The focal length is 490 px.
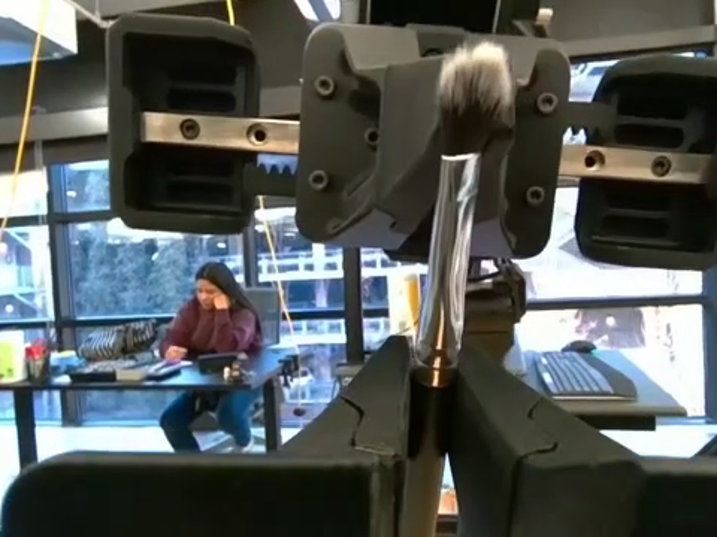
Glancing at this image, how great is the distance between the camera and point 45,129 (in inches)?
139.76

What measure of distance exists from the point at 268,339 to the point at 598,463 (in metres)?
2.89

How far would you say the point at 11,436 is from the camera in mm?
3476

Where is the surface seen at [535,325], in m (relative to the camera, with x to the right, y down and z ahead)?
(1.251, 0.407, 3.361)

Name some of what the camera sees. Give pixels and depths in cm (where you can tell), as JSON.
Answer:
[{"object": "person", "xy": [205, 346]}, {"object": "paintbrush", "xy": [454, 209], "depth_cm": 8.1}]

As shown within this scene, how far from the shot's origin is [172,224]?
150mm

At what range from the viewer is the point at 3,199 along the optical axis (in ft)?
12.28

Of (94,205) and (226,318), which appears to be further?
(94,205)

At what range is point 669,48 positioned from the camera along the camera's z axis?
288.4 cm

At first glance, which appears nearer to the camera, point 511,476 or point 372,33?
point 511,476

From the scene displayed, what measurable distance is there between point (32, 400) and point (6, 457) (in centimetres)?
103.9

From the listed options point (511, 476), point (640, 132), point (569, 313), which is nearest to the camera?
point (511, 476)

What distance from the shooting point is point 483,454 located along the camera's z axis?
70 mm

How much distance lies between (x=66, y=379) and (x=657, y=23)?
3768 mm

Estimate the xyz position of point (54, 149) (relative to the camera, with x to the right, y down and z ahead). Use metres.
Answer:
(-2.283, -0.892, 3.701)

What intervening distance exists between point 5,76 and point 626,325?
15.548 feet

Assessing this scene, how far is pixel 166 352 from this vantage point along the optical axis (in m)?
2.40

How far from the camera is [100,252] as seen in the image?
3713mm
